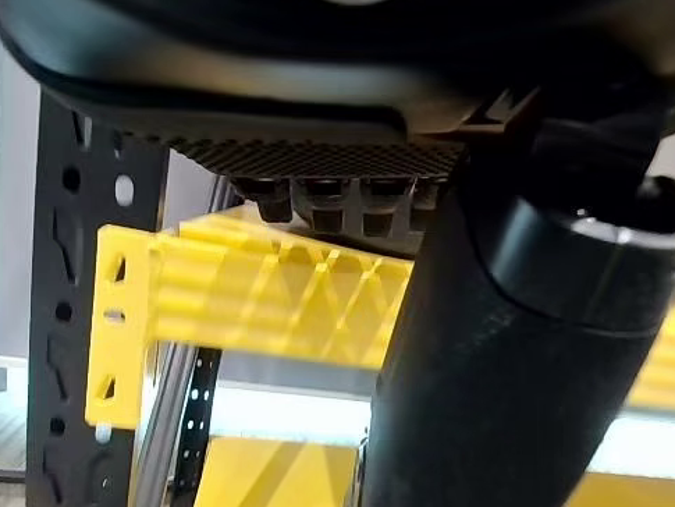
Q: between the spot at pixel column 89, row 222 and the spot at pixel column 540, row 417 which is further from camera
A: the spot at pixel column 89, row 222
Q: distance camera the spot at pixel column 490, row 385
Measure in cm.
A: approx. 6 cm
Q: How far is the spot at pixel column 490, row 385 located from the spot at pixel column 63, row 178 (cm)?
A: approx. 23 cm
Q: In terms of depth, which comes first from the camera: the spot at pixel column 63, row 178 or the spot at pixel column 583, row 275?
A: the spot at pixel column 583, row 275
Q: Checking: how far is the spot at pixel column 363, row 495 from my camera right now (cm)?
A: approx. 8 cm
